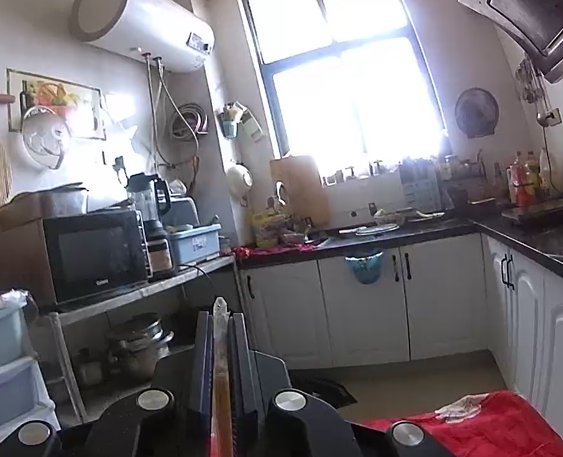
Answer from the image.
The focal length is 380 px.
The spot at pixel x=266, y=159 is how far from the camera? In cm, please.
249.0
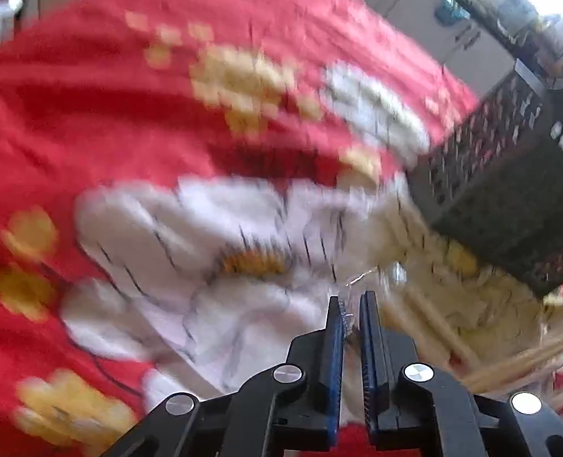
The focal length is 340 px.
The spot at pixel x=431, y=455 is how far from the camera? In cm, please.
5.1
